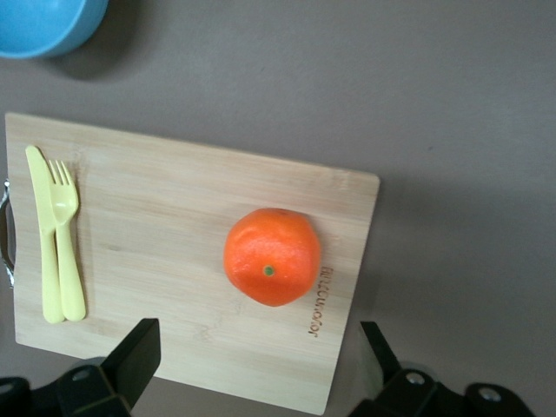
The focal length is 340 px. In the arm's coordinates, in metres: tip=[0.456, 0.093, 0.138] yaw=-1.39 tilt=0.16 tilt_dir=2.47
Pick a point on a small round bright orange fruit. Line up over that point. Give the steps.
Small round bright orange fruit: at (270, 255)
Spot straight below the gripper: (279, 276)
Gap right in the picture ≈ -0.006 m
Gap up in the picture ≈ 0.015 m
Picture right, in the arm's axes = (cos(yaw), sin(yaw)) = (cos(-1.39), sin(-1.39)) = (0.180, -0.984)
Picture up, in the arm's axes = (-sin(yaw), cos(yaw)) = (0.984, 0.180)
Move = gap right × picture right + gap up × picture up = -0.006 × (0.180, -0.984) + 0.015 × (0.984, 0.180) = (0.014, 0.009) m
Goal = tip + move = (0.456, 0.093) + (0.014, 0.009) = (0.470, 0.102) m
Length of the move = √(0.014² + 0.009²) = 0.017 m
Lined up before moving (within 0.02 m)? 0.017 < 0.02, so yes
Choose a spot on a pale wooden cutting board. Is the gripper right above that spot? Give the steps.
Pale wooden cutting board: at (175, 261)
Spot straight below the gripper: (279, 276)
Gap right in the picture ≈ -0.103 m
Gap up in the picture ≈ -0.010 m (measured in the arm's xy plane; from this camera angle, the point appears above the landing spot)
Picture right, in the arm's axes = (cos(yaw), sin(yaw)) = (cos(-1.39), sin(-1.39)) = (0.180, -0.984)
Picture up, in the arm's axes = (-sin(yaw), cos(yaw)) = (0.984, 0.180)
Move = gap right × picture right + gap up × picture up = -0.103 × (0.180, -0.984) + (-0.010) × (0.984, 0.180) = (-0.028, 0.100) m
Goal = tip + move = (0.456, 0.093) + (-0.028, 0.100) = (0.428, 0.193) m
Length of the move = √((-0.028)² + 0.100²) = 0.104 m
Lined up (within 0.02 m)? 0.104 ≥ 0.02, so no
